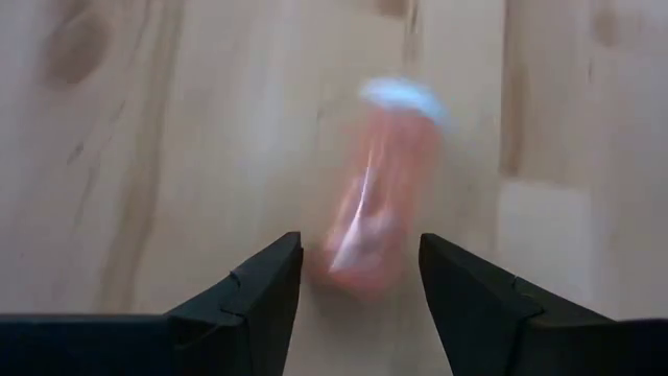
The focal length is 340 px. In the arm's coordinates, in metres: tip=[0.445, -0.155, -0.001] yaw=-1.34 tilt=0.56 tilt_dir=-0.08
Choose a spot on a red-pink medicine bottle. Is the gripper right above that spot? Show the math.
Red-pink medicine bottle: pixel (372, 198)
Where the gripper would land: (360, 250)
Gap right in the picture ≈ 0.004 m
Gap up in the picture ≈ 0.018 m
Picture right, in the arm's axes = (cos(yaw), sin(yaw)) = (cos(-1.34), sin(-1.34)) = (0.229, -0.973)
Picture up, in the arm's axes = (-sin(yaw), cos(yaw)) = (0.973, 0.229)
Move = gap right × picture right + gap up × picture up = 0.004 × (0.229, -0.973) + 0.018 × (0.973, 0.229) = (0.018, 0.000) m
New position = tip + move = (0.445, -0.155) + (0.018, 0.000) = (0.463, -0.155) m
Distance to move = √(0.018² + 0.000²) = 0.018 m
Lined up (within 0.02 m)? 0.018 < 0.02, so yes
